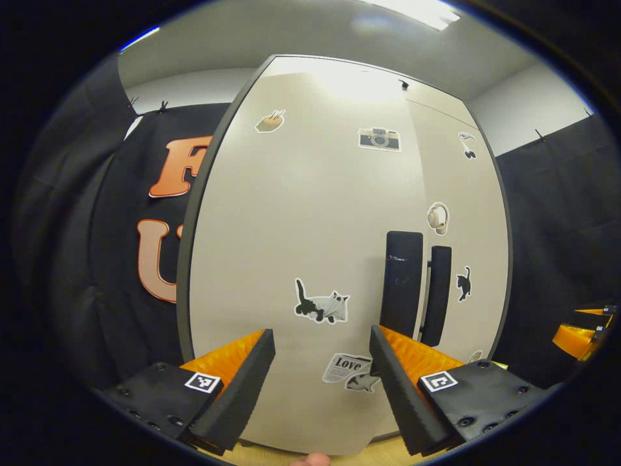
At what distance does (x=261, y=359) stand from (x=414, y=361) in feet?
0.309

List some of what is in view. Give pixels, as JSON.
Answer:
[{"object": "black handles", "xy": [403, 285]}]

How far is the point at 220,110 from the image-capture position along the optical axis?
72.3cm

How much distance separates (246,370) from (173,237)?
71.3 cm

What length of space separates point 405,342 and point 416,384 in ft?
0.164

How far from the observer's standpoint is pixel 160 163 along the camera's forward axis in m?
0.637

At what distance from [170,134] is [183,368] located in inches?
39.14

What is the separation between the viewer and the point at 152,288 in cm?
58.4

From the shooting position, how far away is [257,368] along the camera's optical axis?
0.096m

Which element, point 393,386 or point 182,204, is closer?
point 393,386

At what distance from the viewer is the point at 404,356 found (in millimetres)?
91

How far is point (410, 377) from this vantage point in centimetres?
6.8

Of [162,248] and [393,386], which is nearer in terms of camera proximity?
[393,386]

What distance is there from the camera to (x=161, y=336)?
56.8 centimetres

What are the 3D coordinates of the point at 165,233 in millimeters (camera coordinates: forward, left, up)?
(613, 524, -1)

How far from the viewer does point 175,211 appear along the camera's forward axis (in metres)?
0.636

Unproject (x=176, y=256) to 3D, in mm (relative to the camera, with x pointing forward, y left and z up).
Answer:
(621, 478, -91)
